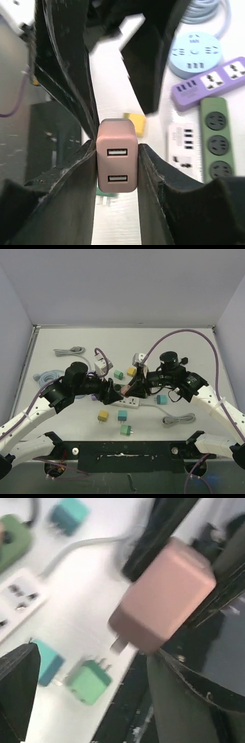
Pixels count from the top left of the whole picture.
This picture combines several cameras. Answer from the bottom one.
* **the pink plug at <164, 595> observed depth:** 0.114 meters
* **sideways move to the pink plug at <164, 595>:** 0.031 meters to the right
